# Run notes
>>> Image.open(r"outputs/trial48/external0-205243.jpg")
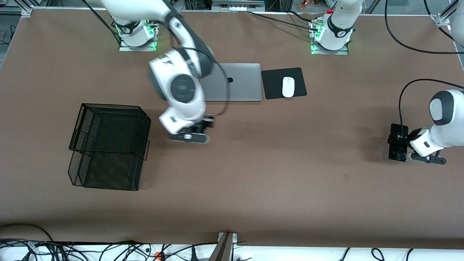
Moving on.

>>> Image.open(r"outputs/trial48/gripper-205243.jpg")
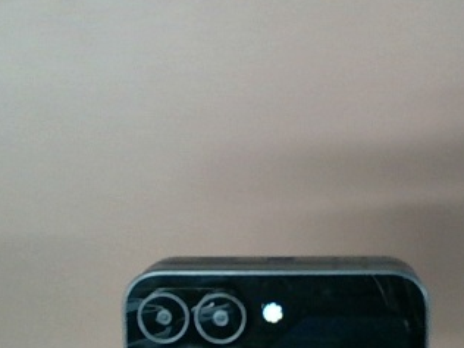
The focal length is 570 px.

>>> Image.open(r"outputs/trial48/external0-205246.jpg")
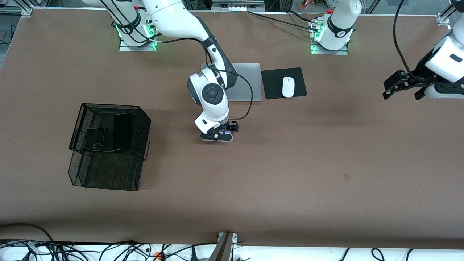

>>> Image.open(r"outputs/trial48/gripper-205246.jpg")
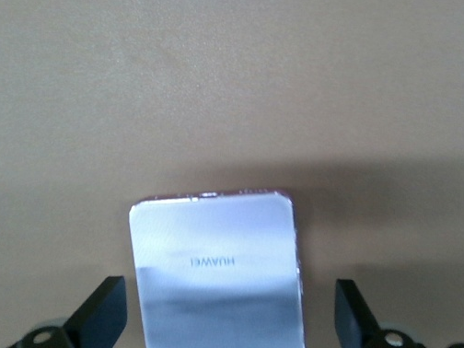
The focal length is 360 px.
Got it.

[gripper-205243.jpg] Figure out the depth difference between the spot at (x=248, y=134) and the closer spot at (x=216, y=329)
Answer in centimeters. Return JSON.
{"estimate_cm": 20.7}
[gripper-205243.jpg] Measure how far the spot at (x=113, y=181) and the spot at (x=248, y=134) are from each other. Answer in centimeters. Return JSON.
{"estimate_cm": 8.6}
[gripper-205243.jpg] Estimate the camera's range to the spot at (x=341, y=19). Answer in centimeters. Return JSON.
{"estimate_cm": 33.2}
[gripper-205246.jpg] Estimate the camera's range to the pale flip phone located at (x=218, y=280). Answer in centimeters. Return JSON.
{"estimate_cm": 15.7}
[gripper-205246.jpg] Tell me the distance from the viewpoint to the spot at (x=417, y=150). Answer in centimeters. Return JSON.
{"estimate_cm": 15.9}
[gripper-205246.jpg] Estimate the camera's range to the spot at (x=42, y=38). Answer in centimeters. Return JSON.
{"estimate_cm": 17.0}
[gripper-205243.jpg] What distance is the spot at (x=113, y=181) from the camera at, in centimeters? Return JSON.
{"estimate_cm": 35.8}
